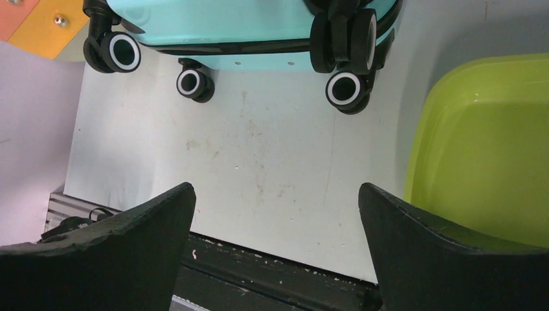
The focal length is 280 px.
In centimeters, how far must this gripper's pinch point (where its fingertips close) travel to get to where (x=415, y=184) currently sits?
24.5

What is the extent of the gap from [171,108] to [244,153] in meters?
0.20

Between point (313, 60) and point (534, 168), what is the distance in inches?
11.91

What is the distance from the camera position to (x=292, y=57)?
40.0cm

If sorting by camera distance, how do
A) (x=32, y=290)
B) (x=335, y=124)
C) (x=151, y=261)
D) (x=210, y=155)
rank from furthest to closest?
(x=210, y=155) → (x=335, y=124) → (x=151, y=261) → (x=32, y=290)

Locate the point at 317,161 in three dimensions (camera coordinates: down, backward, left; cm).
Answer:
(0.9, -44.0, -6.4)

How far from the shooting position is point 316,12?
0.26 m

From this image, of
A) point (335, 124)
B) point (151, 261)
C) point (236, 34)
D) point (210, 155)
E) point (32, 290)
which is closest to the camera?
point (32, 290)

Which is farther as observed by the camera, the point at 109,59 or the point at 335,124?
the point at 335,124

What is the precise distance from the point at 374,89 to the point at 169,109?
40.5 centimetres

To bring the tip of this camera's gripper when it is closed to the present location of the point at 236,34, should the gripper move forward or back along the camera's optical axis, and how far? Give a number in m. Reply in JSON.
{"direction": "forward", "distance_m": 0.185}

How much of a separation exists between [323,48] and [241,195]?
31.7cm

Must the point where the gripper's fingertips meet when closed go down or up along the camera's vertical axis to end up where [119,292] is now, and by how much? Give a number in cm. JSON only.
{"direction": "down", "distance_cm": 2.2}

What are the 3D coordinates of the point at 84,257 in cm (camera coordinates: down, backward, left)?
(2.4, -6.6, 4.6)

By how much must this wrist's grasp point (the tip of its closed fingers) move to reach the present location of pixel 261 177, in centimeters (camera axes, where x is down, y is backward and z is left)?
(1.9, -32.9, 2.5)

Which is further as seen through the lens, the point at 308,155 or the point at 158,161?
the point at 158,161

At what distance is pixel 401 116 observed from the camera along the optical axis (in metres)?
0.40

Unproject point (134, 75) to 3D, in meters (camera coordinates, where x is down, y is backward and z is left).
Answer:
(-0.184, -0.633, 0.325)

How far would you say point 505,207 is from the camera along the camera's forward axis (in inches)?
13.20

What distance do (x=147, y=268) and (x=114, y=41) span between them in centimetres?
36.7

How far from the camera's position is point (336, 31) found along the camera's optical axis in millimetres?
231

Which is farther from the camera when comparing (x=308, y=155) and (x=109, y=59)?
(x=308, y=155)

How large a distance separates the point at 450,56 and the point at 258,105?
0.30 metres

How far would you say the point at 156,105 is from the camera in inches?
23.47

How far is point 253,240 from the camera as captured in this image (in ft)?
1.56

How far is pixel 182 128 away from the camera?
0.56 meters

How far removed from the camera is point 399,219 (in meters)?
0.10
